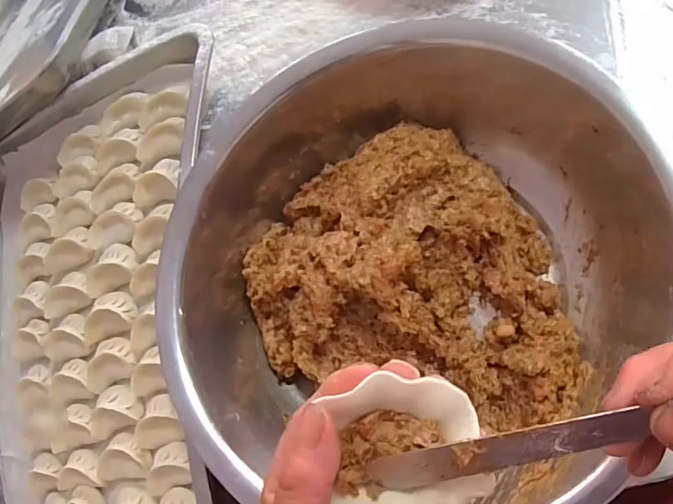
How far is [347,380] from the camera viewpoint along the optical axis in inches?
6.77

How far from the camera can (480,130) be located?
0.321 metres

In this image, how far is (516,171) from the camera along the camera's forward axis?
308 mm

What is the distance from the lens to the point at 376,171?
0.280 meters

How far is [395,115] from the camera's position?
33.1 cm

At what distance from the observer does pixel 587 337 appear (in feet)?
0.864

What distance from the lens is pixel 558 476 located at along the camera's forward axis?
0.206m

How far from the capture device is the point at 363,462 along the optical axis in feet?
0.573

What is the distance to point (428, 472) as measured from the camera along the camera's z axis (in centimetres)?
17.5

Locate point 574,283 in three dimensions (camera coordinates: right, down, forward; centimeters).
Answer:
(13.9, 1.6, 27.8)
